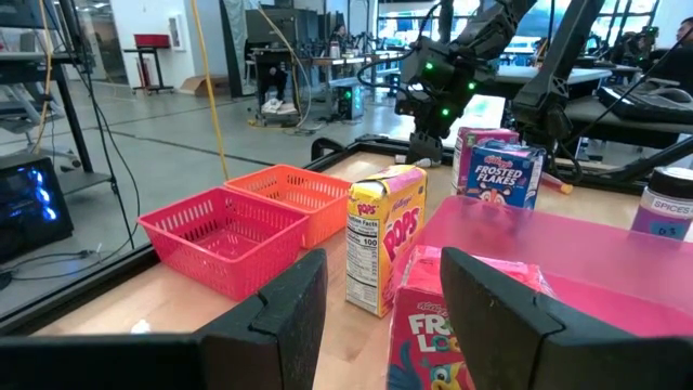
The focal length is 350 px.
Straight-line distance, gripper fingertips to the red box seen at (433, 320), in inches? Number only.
3.3
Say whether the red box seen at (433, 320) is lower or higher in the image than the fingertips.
lower
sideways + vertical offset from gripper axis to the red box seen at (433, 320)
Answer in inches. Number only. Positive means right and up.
[1.2, -2.4]
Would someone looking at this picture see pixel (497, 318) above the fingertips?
no
